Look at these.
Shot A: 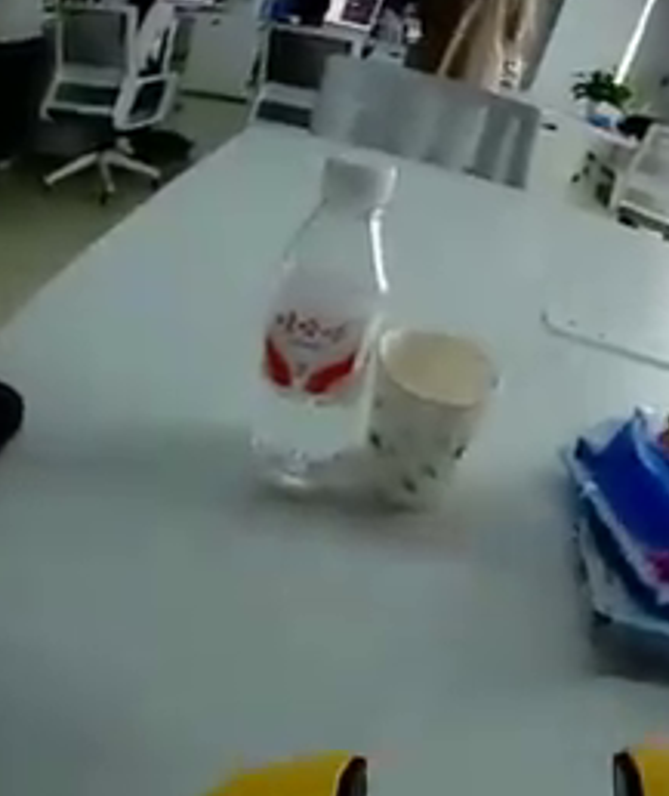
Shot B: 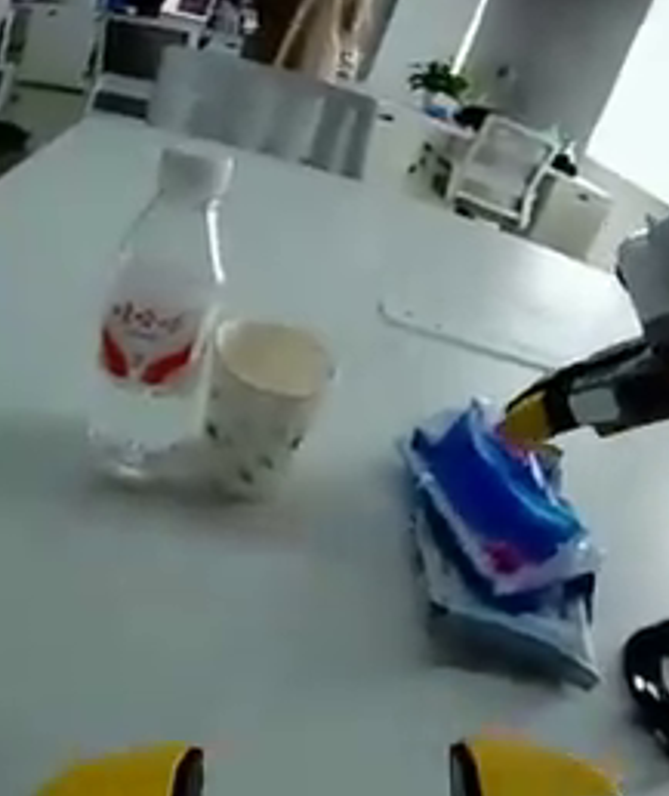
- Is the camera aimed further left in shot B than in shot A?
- No
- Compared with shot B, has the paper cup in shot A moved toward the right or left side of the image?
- Right
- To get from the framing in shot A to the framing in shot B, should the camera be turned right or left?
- Right
